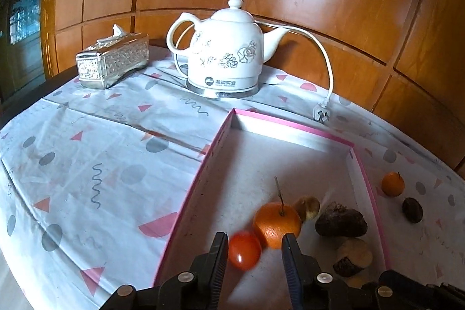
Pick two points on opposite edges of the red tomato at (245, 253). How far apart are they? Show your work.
Real span: about 3.1 cm
Edge pixels: (245, 271), (246, 230)
Span in pixels = sqrt((246 - 245)^2 + (271 - 230)^2) = 41 px
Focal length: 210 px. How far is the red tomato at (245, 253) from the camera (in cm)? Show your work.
Distance from the camera = focal length * real span / span in pixels = 210 * 3.1 / 41 = 15.9 cm
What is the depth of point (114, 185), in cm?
18.7
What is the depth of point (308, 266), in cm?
8.7
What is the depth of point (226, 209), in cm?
19.4
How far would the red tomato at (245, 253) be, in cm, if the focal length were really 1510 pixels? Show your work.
Distance from the camera = focal length * real span / span in pixels = 1510 * 3.1 / 41 = 114.2 cm
